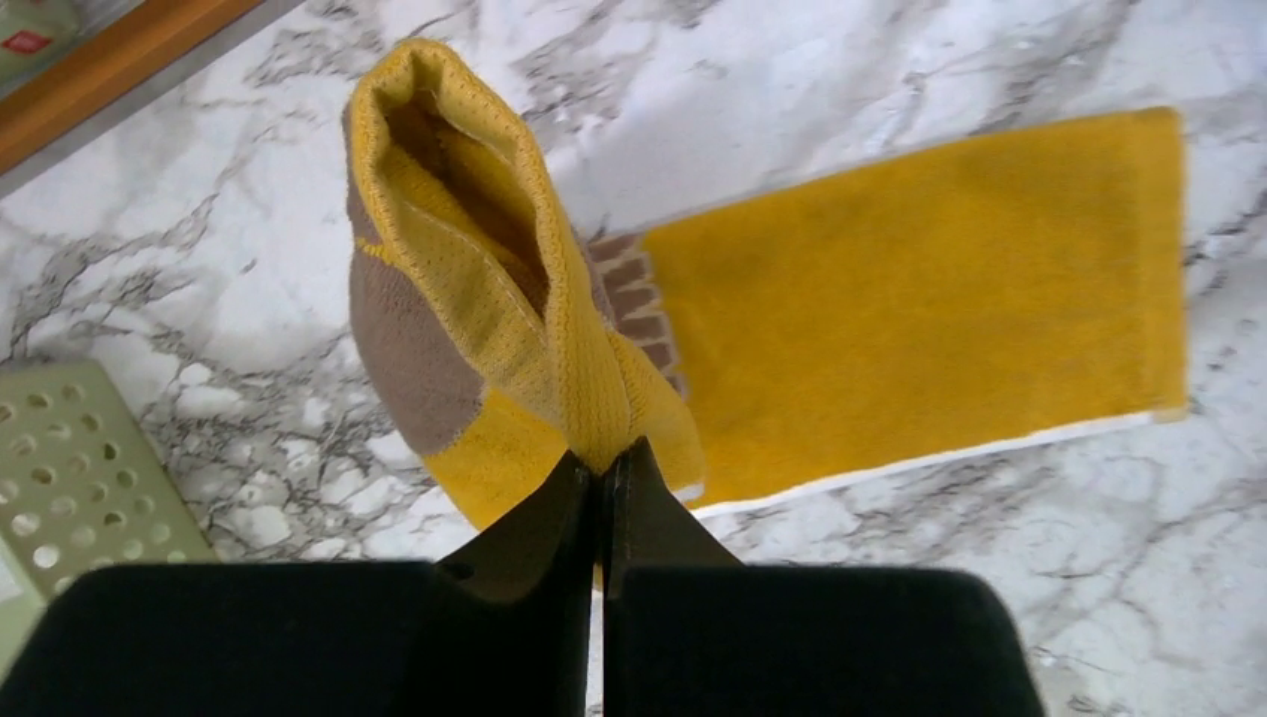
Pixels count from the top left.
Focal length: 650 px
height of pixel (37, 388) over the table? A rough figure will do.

4 cm.

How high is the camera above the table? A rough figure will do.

28 cm.

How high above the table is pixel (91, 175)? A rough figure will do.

0 cm.

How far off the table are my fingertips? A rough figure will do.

14 cm.

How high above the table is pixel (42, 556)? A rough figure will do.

7 cm.

